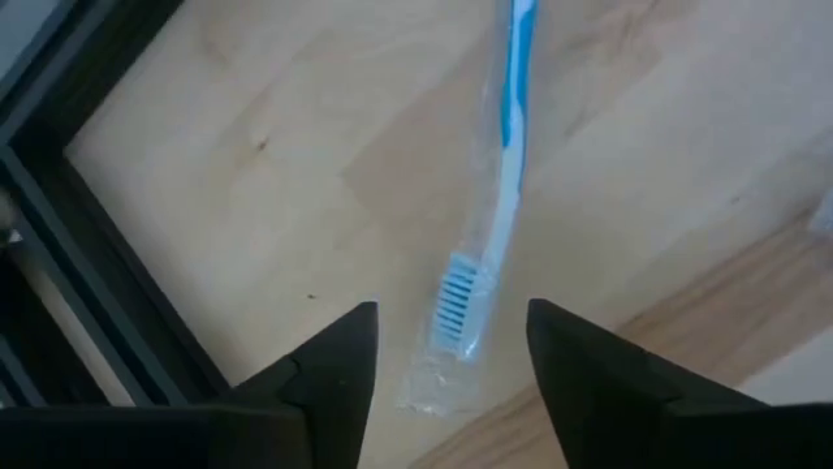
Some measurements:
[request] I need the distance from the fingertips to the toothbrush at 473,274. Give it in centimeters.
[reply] 3.3
